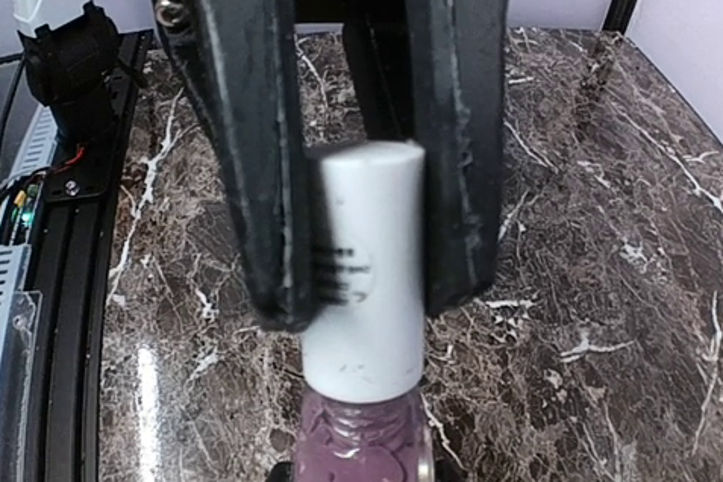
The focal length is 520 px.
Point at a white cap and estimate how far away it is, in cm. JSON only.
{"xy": [366, 338], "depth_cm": 5.8}
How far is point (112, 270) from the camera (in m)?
0.394
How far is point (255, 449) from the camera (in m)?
0.314
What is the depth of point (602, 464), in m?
0.312
